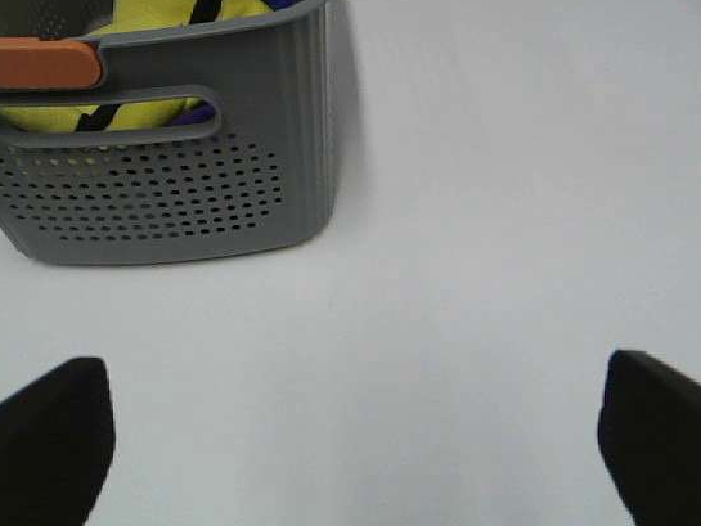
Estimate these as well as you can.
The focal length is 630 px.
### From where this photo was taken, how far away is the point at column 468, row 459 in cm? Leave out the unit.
35.2

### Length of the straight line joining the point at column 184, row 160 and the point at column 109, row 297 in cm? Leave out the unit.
12.4

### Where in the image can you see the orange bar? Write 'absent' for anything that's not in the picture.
column 25, row 63

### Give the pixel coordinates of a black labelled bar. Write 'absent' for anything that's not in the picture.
absent

